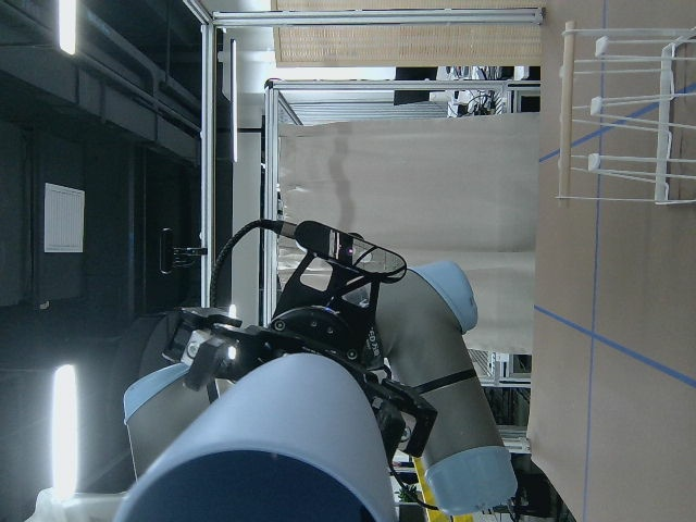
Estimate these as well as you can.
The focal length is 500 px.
From where this photo was taken, how far away is the spot at pixel (473, 265) (metres)? Number only.
Answer: 1.60
Roughly how far is the spot at pixel (671, 432) from the spot at pixel (438, 150) in the actual scene (metres)? Number only.
Answer: 1.11
Depth reading at the spot at pixel (484, 262) (metres)? Number only.
Answer: 1.59
